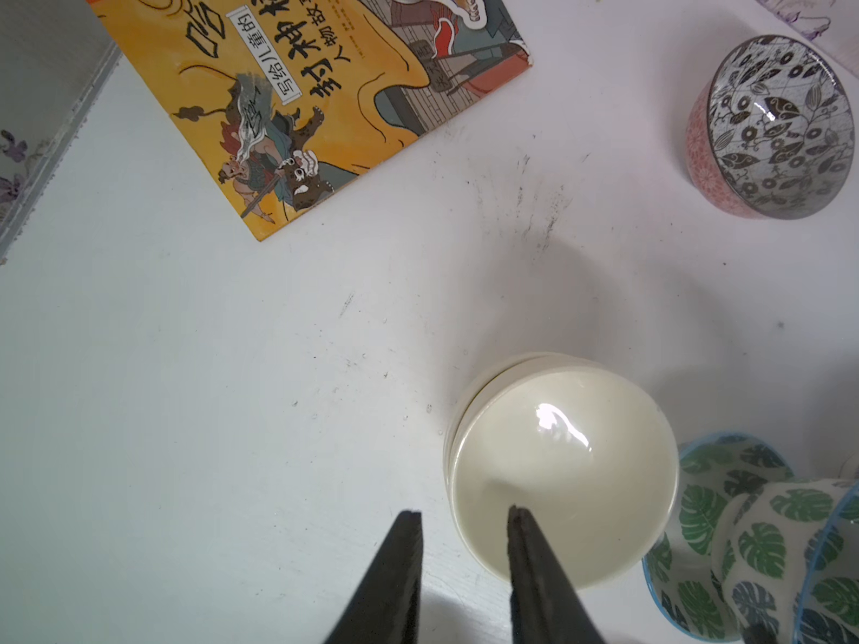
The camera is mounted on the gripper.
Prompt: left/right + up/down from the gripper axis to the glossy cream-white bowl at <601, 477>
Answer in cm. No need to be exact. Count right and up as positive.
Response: [+8, -8]

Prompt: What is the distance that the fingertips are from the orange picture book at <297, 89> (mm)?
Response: 260

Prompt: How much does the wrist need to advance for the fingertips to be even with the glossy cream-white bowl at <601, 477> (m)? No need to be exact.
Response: 0.09

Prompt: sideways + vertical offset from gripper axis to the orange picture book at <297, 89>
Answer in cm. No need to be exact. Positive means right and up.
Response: [-11, +11]

